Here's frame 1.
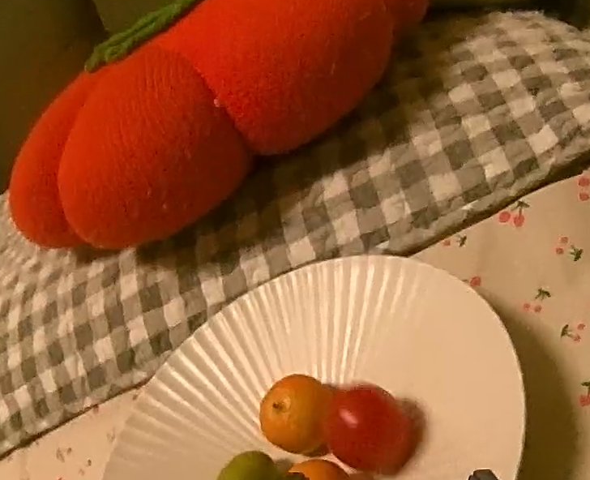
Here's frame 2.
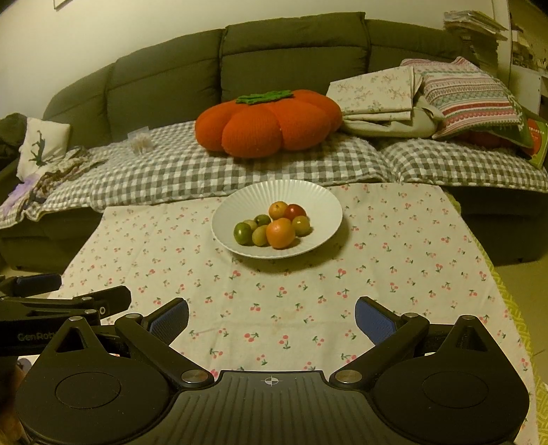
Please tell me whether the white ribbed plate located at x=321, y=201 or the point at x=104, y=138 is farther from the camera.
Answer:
point at x=104, y=138
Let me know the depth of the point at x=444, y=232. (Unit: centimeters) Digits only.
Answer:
37.5
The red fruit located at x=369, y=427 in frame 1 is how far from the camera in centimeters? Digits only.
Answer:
22.8
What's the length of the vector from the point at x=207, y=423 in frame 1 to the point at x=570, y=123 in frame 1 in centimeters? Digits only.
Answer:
24.8
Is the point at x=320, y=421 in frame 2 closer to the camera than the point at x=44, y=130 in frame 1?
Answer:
yep
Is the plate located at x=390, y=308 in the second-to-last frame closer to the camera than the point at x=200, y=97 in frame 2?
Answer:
yep
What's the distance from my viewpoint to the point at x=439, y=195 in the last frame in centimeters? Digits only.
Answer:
44.4
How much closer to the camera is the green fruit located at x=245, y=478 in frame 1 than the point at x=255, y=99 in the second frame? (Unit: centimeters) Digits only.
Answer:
33.2
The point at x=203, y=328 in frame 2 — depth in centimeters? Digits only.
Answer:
30.0
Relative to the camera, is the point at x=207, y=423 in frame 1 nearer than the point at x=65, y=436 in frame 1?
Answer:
yep
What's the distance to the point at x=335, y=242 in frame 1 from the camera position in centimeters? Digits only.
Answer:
34.3
